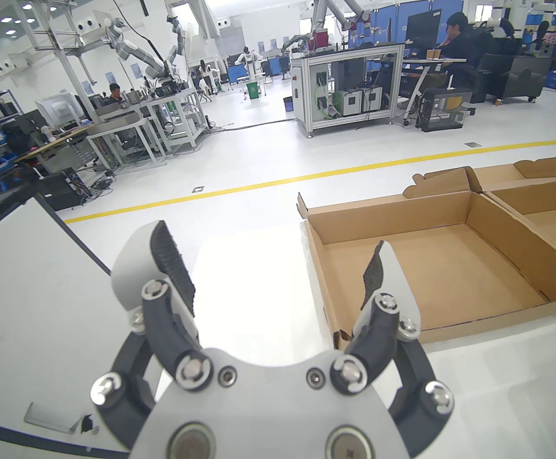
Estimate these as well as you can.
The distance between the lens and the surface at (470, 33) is 216.5 cm.
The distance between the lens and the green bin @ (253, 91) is 578.4 cm.
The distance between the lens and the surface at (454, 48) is 233.3 cm.
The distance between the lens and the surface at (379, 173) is 190.0 cm.
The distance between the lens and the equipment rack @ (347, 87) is 289.1 cm.
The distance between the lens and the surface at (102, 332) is 48.8 cm.
